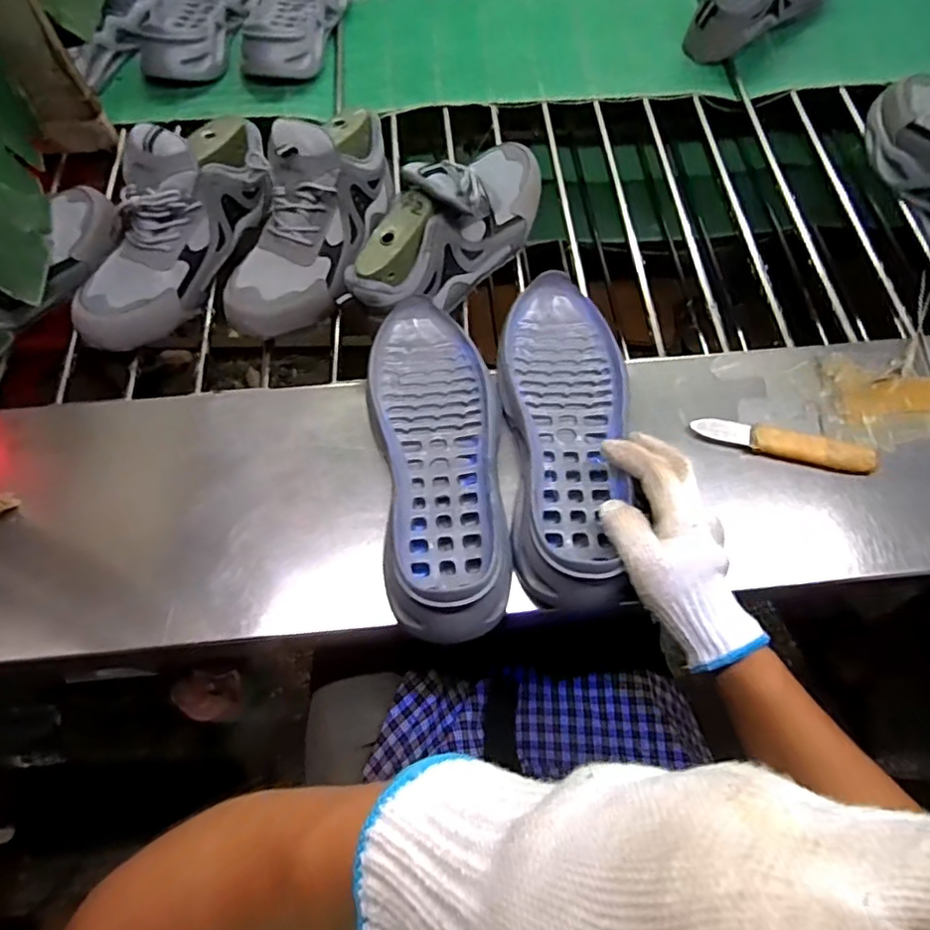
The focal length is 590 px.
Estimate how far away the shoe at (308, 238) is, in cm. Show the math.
Edge pixels: (346, 113), (281, 336)
Real size parallel to the image plane ≈ 23.8 cm
Size in pixels = sqrt((346 - 281)^2 + (336 - 113)^2) = 232 px
Distance from the camera = focal length * real size / size in pixels = 590 * 23.8 / 232 = 60.5 cm
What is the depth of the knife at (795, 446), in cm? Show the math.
Edge pixels: (691, 422), (877, 465)
Real size parallel to the image plane ≈ 17.6 cm
Size in pixels = sqrt((877 - 691)^2 + (465 - 422)^2) = 191 px
Distance from the camera = focal length * real size / size in pixels = 590 * 17.6 / 191 = 54.4 cm
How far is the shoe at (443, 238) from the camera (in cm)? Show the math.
Edge pixels: (349, 293), (530, 150)
Real size parallel to the image plane ≈ 24.1 cm
Size in pixels = sqrt((530 - 349)^2 + (293 - 150)^2) = 231 px
Distance from the camera = focal length * real size / size in pixels = 590 * 24.1 / 231 = 61.6 cm
